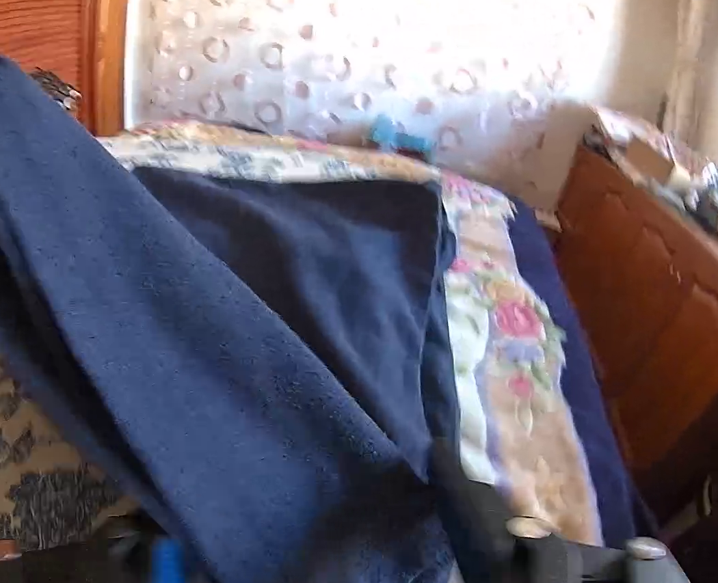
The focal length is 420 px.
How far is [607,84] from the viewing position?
1613 millimetres

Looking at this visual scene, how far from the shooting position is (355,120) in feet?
6.406

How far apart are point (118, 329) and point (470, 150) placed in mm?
2032

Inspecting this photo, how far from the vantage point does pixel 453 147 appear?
6.288 ft

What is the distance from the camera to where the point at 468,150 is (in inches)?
75.09

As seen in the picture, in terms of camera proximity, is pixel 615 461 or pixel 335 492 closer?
pixel 335 492

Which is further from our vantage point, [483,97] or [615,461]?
[483,97]

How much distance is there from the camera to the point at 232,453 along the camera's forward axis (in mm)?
85

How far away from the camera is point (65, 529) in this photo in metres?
0.088

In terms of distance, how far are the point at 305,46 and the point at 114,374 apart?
209.1 centimetres

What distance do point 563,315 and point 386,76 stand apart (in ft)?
5.001

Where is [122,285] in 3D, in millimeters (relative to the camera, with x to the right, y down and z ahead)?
(-53, -3, 86)

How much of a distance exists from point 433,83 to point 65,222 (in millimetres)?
2016

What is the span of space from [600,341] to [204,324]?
153.8 cm

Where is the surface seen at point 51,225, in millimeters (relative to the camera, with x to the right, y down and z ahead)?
(-70, -17, 79)

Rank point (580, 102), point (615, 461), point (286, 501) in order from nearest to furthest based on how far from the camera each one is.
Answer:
point (286, 501)
point (615, 461)
point (580, 102)

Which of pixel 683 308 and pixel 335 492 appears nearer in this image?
pixel 335 492

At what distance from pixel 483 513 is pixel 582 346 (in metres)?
0.708

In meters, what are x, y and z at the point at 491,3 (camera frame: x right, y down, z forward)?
(0.617, -1.319, 1.546)

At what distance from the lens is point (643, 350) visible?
1091 mm

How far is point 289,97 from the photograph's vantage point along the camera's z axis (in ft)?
6.327

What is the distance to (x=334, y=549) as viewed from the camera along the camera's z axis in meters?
0.083

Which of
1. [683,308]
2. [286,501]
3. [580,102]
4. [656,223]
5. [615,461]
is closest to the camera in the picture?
[286,501]
